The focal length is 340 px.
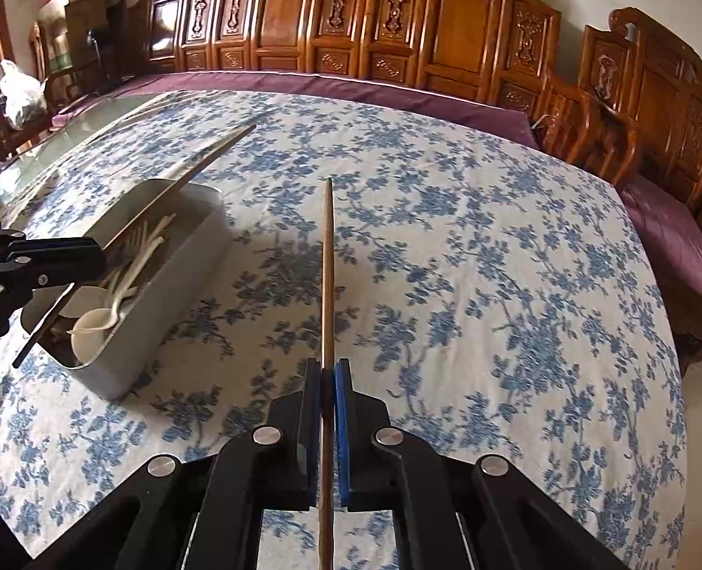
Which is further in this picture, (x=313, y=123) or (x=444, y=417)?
(x=313, y=123)

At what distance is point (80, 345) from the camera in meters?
0.191

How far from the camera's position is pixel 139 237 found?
30.0 centimetres

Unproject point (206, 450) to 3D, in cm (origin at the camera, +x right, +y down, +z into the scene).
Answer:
(-9.6, 11.2, 19.3)

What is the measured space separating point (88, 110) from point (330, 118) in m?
0.800

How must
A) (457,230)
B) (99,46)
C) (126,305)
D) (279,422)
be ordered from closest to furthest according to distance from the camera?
(279,422) → (126,305) → (457,230) → (99,46)

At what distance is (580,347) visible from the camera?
265mm

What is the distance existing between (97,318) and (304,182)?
0.917ft

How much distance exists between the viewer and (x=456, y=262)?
1.062 feet

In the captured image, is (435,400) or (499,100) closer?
(435,400)

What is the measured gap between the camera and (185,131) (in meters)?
0.504

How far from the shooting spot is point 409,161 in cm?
44.9

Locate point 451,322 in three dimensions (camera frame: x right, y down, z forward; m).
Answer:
(0.085, 0.031, 0.277)

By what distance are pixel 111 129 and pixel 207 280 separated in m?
0.570

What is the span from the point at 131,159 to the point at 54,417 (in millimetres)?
428

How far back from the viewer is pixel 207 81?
1.093 metres

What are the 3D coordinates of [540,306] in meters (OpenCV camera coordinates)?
(0.187, 0.020, 0.294)

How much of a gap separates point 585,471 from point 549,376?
0.092 meters

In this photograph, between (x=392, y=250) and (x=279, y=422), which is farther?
(x=392, y=250)

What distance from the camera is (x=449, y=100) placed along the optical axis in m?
0.977

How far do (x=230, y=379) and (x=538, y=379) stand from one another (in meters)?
0.246

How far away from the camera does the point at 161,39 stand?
1.204 metres

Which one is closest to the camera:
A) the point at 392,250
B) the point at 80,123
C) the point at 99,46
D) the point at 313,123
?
the point at 392,250
